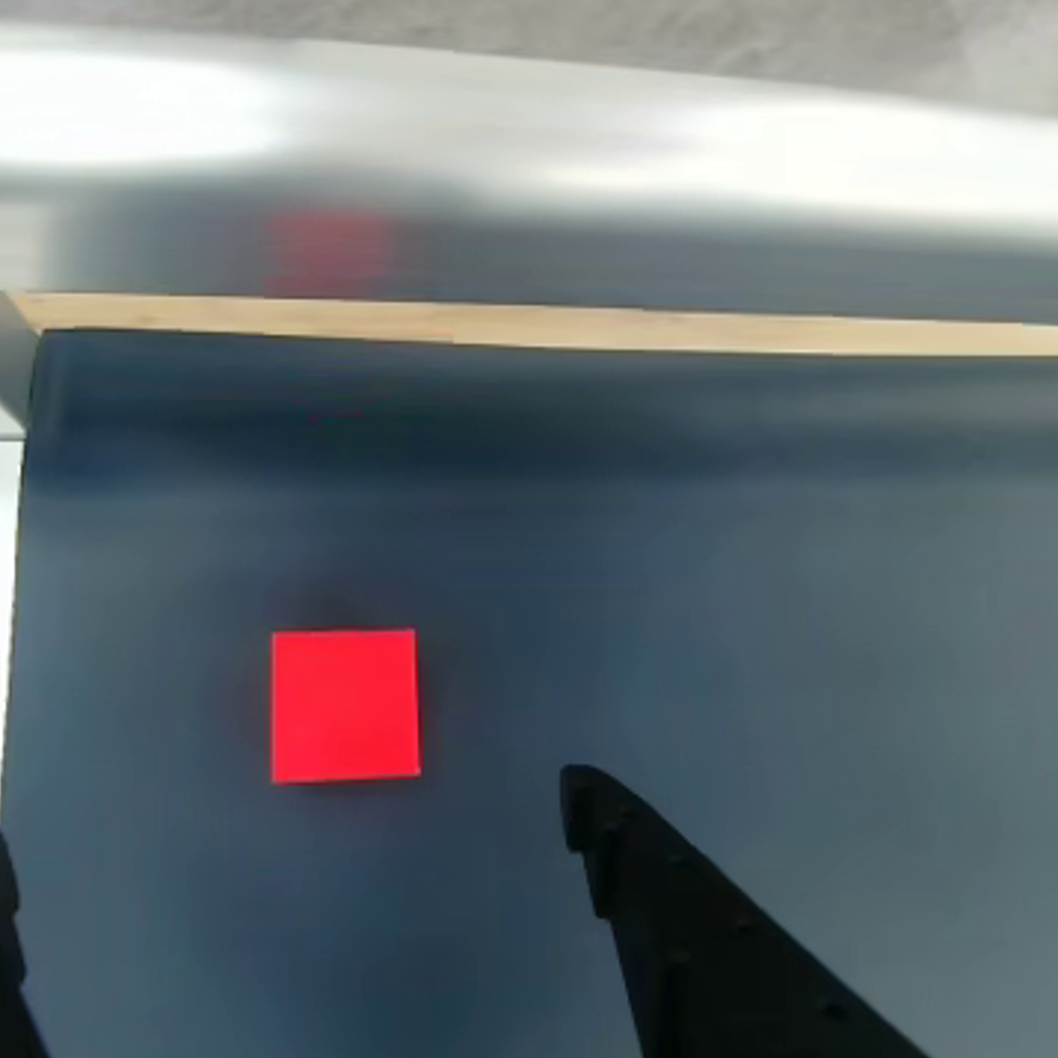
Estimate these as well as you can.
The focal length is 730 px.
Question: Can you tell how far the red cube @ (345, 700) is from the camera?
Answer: approx. 0.150 meters

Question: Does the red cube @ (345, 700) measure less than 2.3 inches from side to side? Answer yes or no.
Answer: yes

